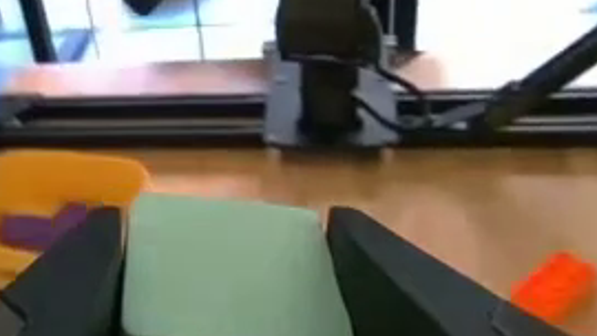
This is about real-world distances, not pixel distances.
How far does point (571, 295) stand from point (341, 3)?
295 millimetres

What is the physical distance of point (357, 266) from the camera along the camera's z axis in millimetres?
93

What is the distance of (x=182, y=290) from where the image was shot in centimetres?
9.0

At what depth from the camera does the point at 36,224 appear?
61.0 cm

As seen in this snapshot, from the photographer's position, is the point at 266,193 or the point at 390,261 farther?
the point at 266,193

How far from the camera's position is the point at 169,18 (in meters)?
2.952

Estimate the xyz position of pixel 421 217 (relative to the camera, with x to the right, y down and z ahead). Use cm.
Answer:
(10.2, 4.2, 65.0)

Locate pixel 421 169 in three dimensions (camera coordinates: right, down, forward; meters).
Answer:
(0.111, 0.000, 0.701)

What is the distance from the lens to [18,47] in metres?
2.897

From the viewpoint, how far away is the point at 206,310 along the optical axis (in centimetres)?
8.8

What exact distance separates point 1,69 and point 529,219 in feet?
8.400

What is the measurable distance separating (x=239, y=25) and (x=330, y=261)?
9.244 ft

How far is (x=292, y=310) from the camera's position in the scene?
0.304ft

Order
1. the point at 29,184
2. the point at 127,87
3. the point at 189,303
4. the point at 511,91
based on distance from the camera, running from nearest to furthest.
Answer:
1. the point at 189,303
2. the point at 29,184
3. the point at 511,91
4. the point at 127,87

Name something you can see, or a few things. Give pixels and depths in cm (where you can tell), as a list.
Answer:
- yellow bowl (29, 177): 63.4 cm
- teal-mint block (222, 328): 8.7 cm
- purple block (38, 228)

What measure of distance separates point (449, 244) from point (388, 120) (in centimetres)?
14.2

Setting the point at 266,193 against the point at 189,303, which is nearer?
the point at 189,303

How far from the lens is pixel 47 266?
0.080 m
